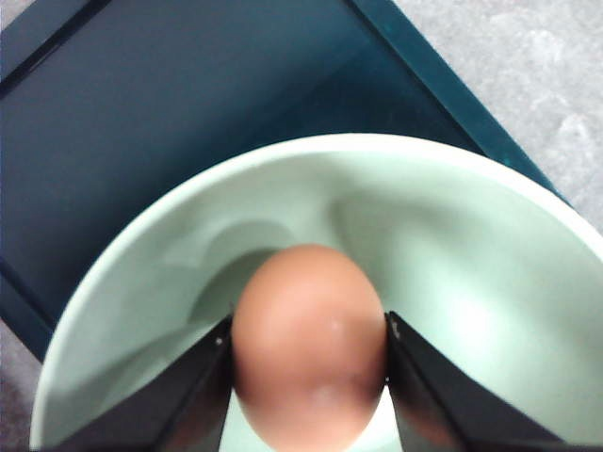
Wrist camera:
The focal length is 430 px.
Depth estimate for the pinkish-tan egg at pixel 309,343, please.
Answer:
About 0.095 meters
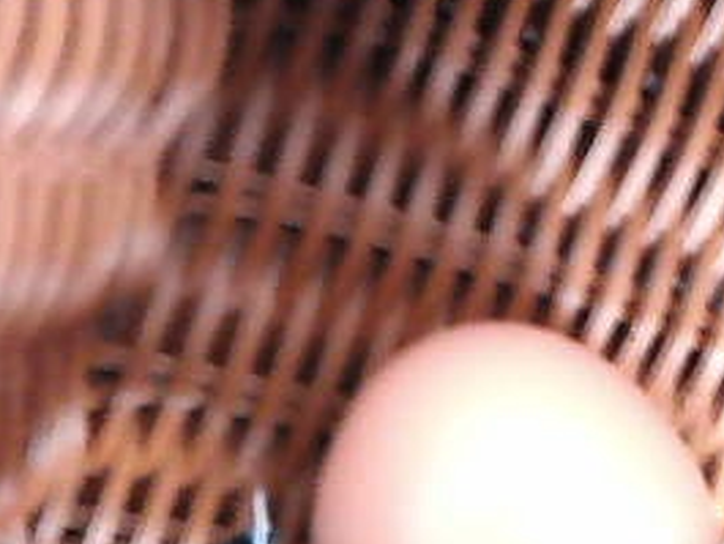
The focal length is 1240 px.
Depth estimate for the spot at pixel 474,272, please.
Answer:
About 0.148 meters
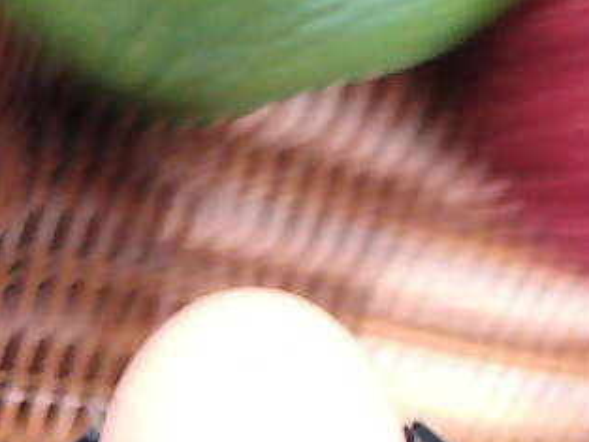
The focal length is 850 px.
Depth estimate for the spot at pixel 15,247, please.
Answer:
About 0.156 meters
